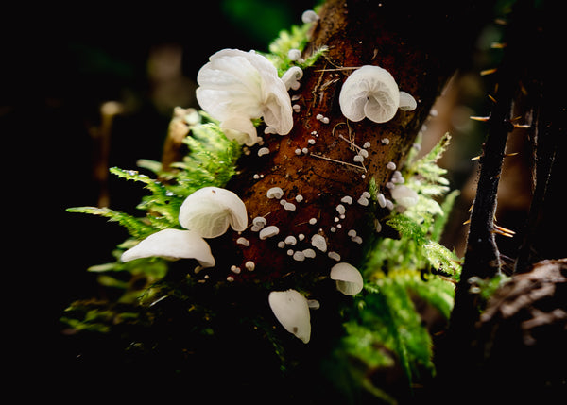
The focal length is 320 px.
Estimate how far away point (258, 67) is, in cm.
5.5
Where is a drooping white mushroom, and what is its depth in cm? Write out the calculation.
Position in the image: (244, 94)
Edge pixels: (206, 63), (288, 132)
Apparent span = √((288 - 206)² + (132 - 63)²) = 107 px
True span ≈ 1.9 cm
Distance from the camera = focal length × true span / apparent span = 320 × 1.9 / 107 = 5.7 cm
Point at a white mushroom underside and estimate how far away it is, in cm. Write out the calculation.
Position in the image: (172, 247)
Edge pixels: (124, 252), (210, 248)
Apparent span = √((210 - 124)² + (252 - 248)²) = 86 px
True span ≈ 1.4 cm
Distance from the camera = focal length × true span / apparent span = 320 × 1.4 / 86 = 5.2 cm
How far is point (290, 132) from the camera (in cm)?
6.2
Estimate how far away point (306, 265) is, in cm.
5.9
